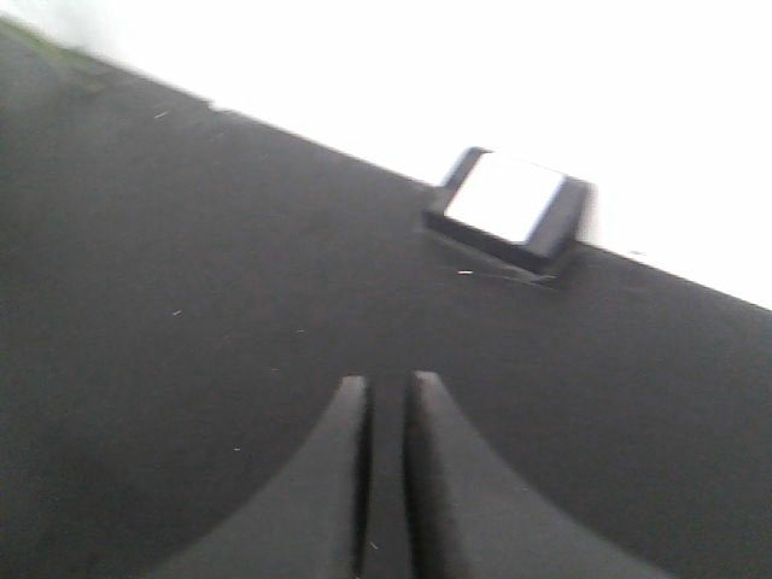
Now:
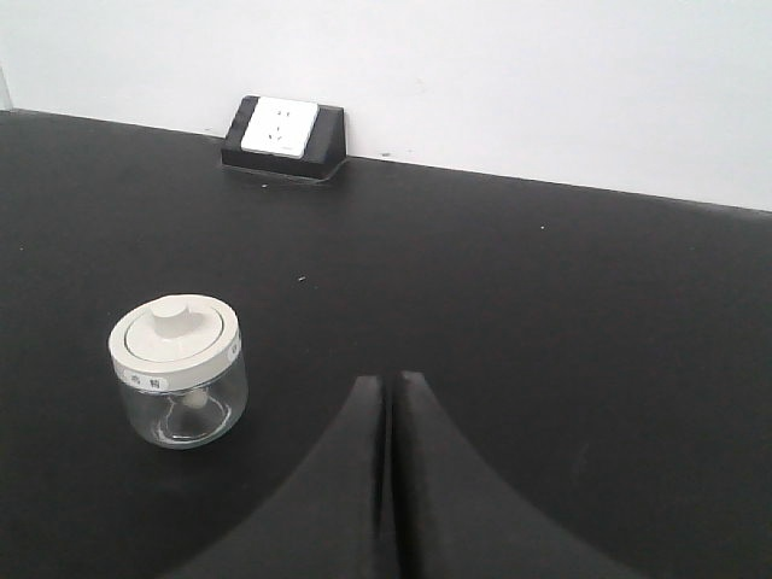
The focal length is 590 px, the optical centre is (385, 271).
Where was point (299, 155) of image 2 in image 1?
[521, 241]
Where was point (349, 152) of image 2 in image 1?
[585, 238]
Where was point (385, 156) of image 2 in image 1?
[634, 254]
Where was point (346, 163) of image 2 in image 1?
[579, 255]
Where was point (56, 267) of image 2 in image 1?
[204, 349]
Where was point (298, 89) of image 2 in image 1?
[536, 150]
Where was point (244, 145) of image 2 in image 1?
[453, 212]
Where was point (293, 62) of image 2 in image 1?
[539, 116]
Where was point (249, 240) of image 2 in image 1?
[430, 362]
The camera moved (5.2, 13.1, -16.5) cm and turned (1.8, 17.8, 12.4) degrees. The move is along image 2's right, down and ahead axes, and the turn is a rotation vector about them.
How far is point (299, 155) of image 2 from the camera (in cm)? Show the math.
Same point in image 1: (521, 241)
Lens distortion: small
Corrected for the turn = (521, 241) rotated by (-1.8, -17.8, -12.4) degrees = (329, 252)
Disparity in y = 252 − 155 = 97 px
Pixels from centre = 252 − 271 = -19 px
Depth = (focal length × move down − pixels from centre × move ahead) ÷ disparity = (590 × 13.1 − (-19) × (-16.5)) ÷ 97 = (7729 − 313.5) ÷ 97 = 7415.5 ÷ 97 = 76.4 cm
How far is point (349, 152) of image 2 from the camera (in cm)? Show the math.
Same point in image 1: (585, 238)
Lens distortion: small
Corrected for the turn = (585, 238) rotated by (-1.8, -17.8, -12.4) degrees = (387, 237)
Disparity in y = 237 − 152 = 85 px
Pixels from centre = 237 − 271 = -34 px
Depth = (focal length × move down − pixels from centre × move ahead) ÷ disparity = (590 × 13.1 − (-34) × (-16.5)) ÷ 85 = (7729 − 561) ÷ 85 = 7168 ÷ 85 = 84.3 cm
